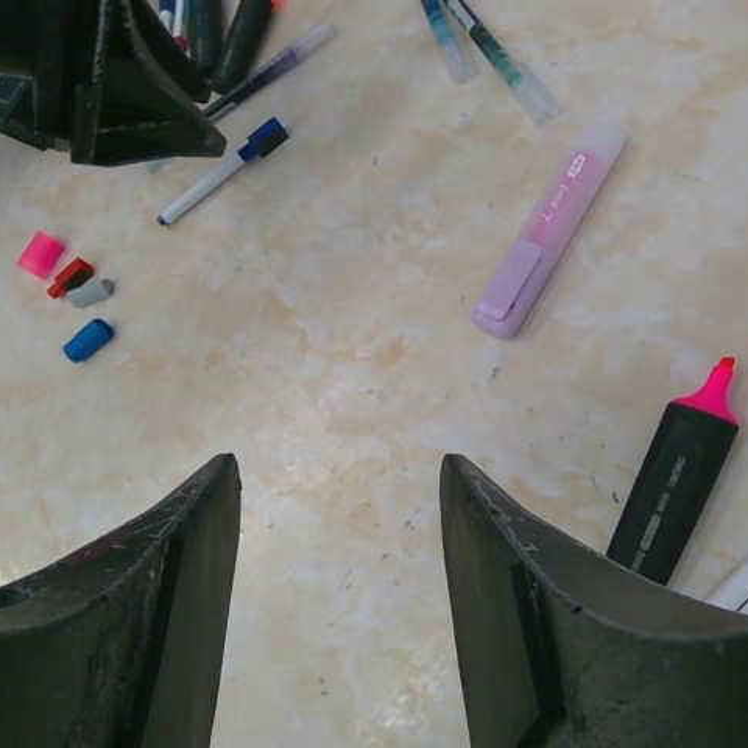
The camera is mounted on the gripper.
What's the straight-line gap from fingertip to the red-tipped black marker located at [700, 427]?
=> ~17.9 centimeters
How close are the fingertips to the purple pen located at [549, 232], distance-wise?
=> ~21.6 centimeters
